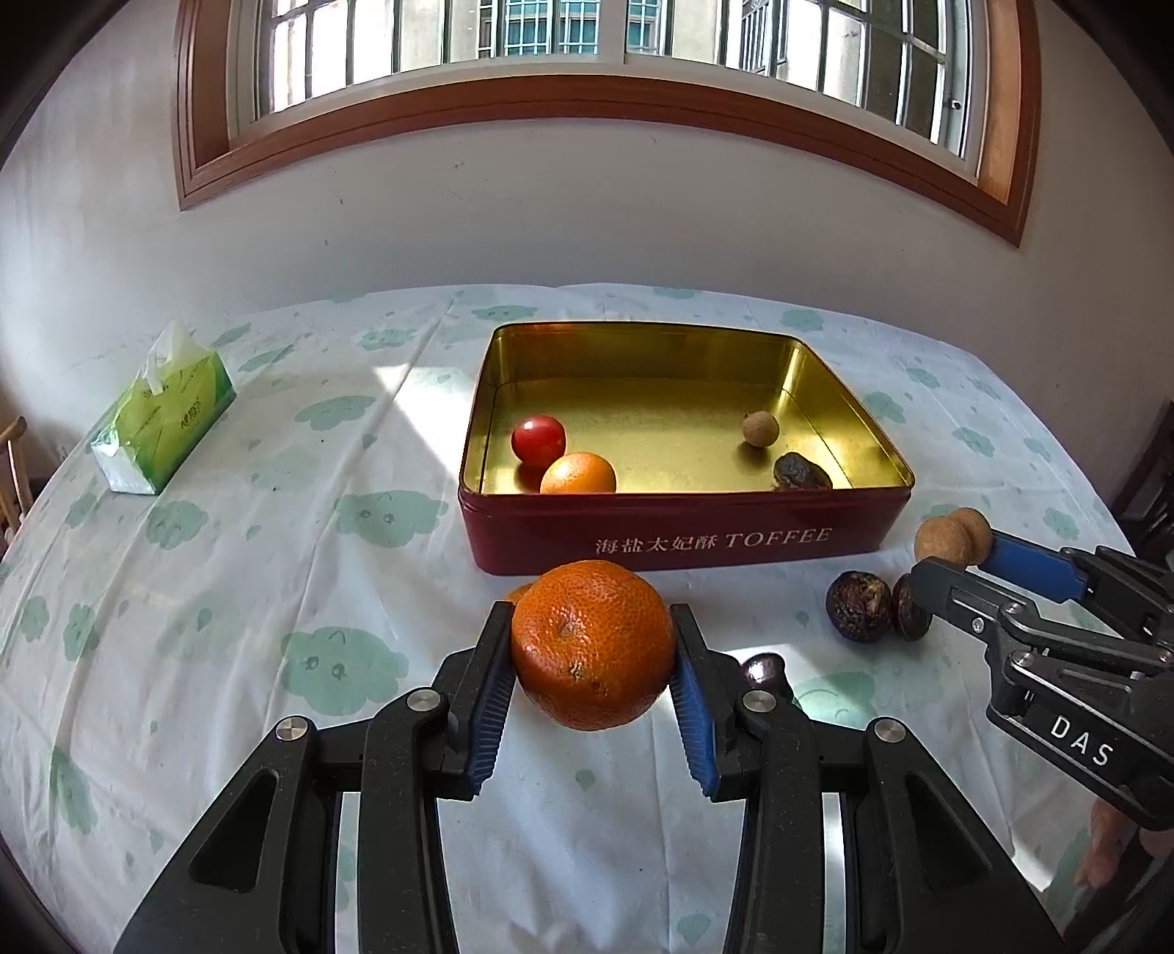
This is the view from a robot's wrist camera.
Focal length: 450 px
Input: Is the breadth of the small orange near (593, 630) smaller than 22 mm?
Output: no
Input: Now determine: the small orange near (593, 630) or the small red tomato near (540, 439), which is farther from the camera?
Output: small red tomato
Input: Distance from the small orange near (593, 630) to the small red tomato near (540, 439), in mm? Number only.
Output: 167
